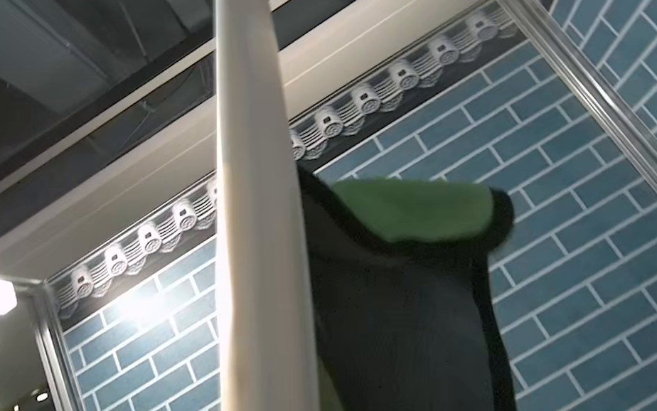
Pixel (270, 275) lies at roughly 7.4 cm from the camera.
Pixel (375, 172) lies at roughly 81.2 cm from the camera.
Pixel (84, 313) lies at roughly 82.8 cm from the camera.
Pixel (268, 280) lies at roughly 7.3 cm from the camera.
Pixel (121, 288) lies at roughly 82.4 cm from the camera.
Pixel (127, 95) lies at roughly 185.9 cm from the camera.
